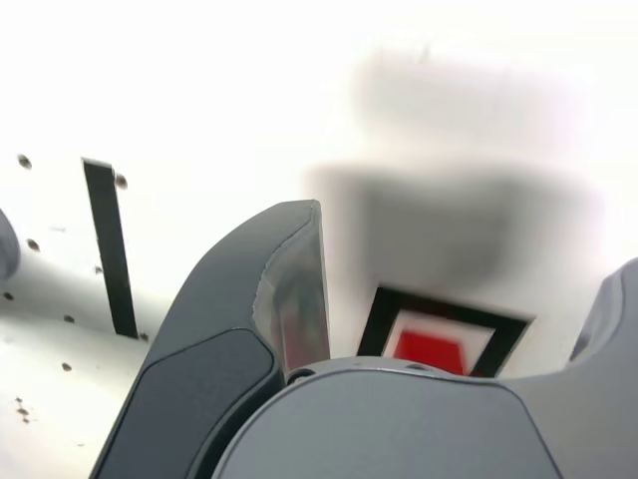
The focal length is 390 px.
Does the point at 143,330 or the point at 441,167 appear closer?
the point at 441,167

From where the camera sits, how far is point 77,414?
1.268 feet

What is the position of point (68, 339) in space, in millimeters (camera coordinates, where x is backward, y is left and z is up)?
(-325, 209, -84)

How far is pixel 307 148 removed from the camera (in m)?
0.205

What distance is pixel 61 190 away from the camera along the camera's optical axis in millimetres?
246

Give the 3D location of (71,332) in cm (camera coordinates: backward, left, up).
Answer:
(-32.0, 20.3, -7.7)

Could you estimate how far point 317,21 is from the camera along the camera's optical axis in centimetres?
17.4

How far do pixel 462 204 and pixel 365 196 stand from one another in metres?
0.051

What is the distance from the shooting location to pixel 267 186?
8.69 inches

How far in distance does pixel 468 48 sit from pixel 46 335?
37.5cm

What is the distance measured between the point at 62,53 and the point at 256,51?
4.16 inches

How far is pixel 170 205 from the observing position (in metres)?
0.238

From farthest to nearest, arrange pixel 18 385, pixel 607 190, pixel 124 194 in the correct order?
pixel 18 385
pixel 124 194
pixel 607 190

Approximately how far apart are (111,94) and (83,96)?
1.7 cm

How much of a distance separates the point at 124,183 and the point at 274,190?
0.311 feet

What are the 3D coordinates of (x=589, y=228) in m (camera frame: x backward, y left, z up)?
(-0.202, -0.143, 0.006)

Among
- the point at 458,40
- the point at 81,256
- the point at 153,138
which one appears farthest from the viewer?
the point at 81,256

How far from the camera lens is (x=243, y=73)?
0.191 metres

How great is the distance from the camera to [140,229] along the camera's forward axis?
25.2cm

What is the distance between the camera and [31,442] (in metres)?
0.434

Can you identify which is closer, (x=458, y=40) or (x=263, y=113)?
(x=458, y=40)

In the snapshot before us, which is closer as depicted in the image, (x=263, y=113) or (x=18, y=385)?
(x=263, y=113)

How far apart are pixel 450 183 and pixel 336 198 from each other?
0.061 metres
